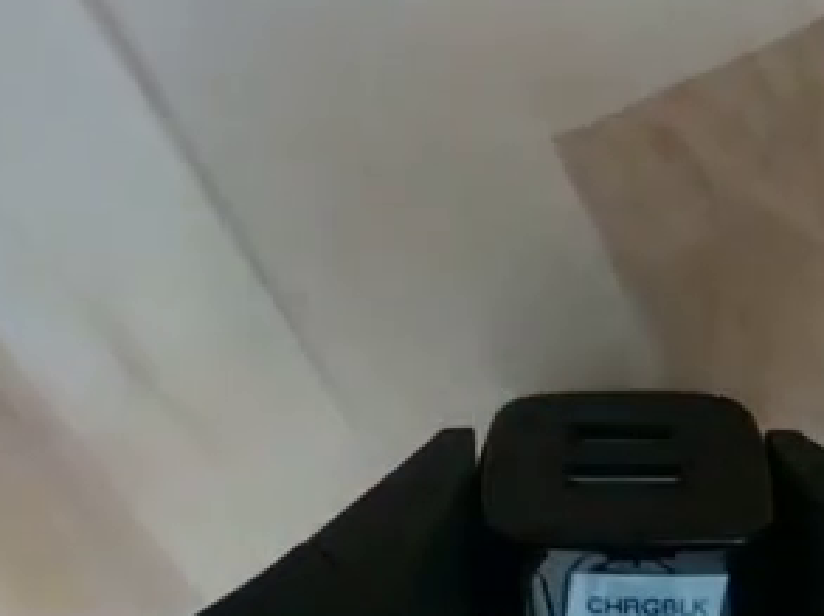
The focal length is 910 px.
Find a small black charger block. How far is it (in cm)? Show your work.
Location: (625, 580)
Endpoints: (479, 603), (769, 603)
Size in pixels = 769 - 479 = 290 px
Actual size ≈ 2.8 cm
Depth = focal length × actual size / size in pixels = 910 × 2.8 / 290 = 8.8 cm
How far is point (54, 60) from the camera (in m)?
0.11
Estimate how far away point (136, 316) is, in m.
0.12
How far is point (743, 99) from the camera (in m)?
0.10
